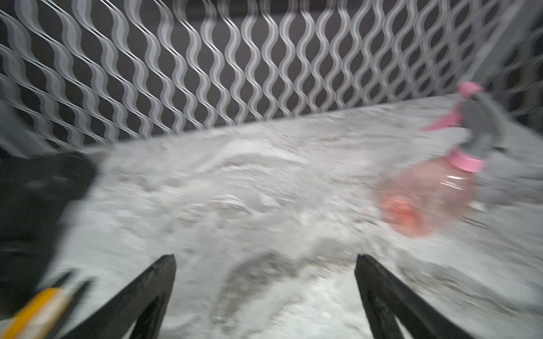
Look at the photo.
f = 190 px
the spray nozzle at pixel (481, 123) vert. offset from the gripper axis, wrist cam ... 2.9cm up
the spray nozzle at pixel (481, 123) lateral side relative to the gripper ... right
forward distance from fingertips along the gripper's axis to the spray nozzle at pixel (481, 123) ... 13.5cm
